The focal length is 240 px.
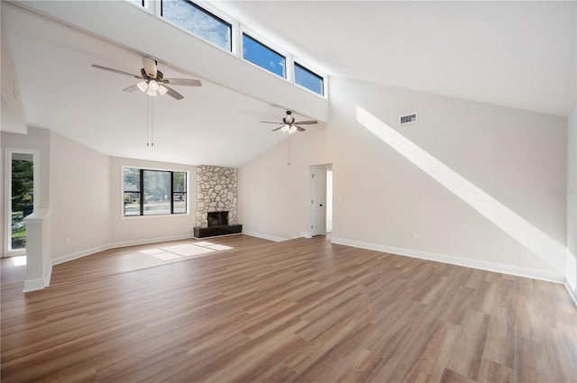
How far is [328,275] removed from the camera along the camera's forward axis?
3992mm

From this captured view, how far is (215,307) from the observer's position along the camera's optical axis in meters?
2.88

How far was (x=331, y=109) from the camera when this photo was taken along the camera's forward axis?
6.55 metres

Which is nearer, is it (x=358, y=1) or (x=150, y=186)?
(x=358, y=1)

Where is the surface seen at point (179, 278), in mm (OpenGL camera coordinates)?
(-1718, -1383, -3818)

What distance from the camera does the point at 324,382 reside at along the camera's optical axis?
1755 millimetres

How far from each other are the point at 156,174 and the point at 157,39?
18.1ft

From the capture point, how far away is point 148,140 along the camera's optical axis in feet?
20.3

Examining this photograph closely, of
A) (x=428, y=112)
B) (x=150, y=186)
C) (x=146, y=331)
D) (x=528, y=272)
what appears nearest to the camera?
(x=146, y=331)

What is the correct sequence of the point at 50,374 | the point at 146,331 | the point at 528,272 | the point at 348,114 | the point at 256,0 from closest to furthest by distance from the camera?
the point at 50,374, the point at 146,331, the point at 256,0, the point at 528,272, the point at 348,114

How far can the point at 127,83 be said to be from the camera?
4.12 meters

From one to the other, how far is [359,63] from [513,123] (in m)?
2.80

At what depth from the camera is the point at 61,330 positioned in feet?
7.88

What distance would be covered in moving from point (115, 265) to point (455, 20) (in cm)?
690

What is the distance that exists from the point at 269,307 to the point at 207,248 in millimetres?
4682

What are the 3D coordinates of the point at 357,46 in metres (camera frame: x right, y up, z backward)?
(1.02, 2.15, -3.58)

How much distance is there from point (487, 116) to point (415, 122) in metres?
1.19

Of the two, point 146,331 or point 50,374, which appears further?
point 146,331

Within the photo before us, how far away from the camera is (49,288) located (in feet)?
11.5

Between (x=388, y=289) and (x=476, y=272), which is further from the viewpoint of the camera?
(x=476, y=272)

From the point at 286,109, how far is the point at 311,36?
6.55ft

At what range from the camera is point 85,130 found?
17.3ft

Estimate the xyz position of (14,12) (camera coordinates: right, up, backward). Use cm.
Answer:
(-296, 194, -262)
